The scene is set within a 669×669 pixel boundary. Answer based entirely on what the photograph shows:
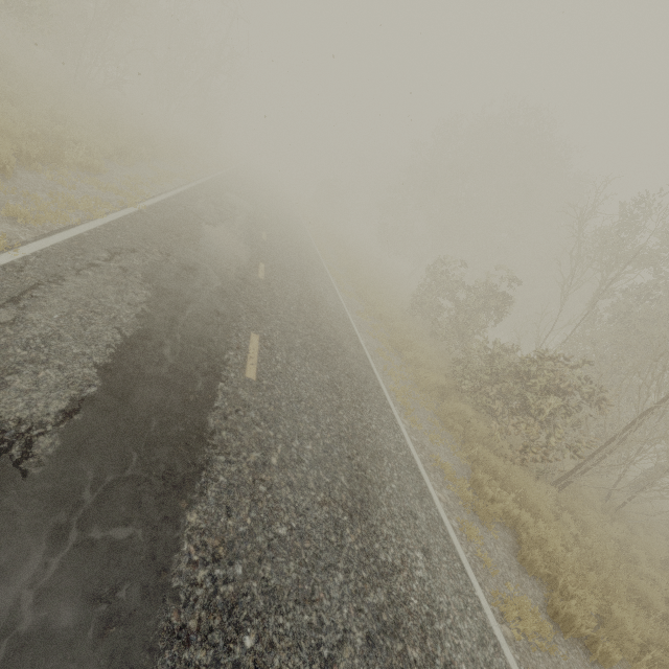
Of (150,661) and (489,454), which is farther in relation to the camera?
(489,454)

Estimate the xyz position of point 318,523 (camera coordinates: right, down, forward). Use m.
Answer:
(-0.18, 2.14, 3.80)

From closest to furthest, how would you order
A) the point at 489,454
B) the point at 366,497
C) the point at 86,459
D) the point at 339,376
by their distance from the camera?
the point at 86,459
the point at 366,497
the point at 339,376
the point at 489,454

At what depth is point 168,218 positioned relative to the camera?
955 cm

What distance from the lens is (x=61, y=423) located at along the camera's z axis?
3090mm

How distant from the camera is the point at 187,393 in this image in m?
4.28

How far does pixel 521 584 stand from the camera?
5445mm

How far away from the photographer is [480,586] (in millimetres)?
4660

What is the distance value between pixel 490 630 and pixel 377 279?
72.2ft

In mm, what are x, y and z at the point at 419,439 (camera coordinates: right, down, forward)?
(1946, 2400, 7641)

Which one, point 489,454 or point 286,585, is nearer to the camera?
point 286,585

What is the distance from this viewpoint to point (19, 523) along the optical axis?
2355 mm

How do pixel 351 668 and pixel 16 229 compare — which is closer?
pixel 351 668

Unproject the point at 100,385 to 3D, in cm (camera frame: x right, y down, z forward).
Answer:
(-256, 56, 367)

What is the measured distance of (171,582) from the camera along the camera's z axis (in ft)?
8.39

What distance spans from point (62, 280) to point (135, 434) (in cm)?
295

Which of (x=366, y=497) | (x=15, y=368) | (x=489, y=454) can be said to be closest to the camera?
(x=15, y=368)

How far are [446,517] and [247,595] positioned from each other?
3.86m

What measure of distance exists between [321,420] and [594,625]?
17.2ft

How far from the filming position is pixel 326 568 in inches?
134

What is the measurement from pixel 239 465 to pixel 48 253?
14.9 feet

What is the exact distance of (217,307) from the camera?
6.67m
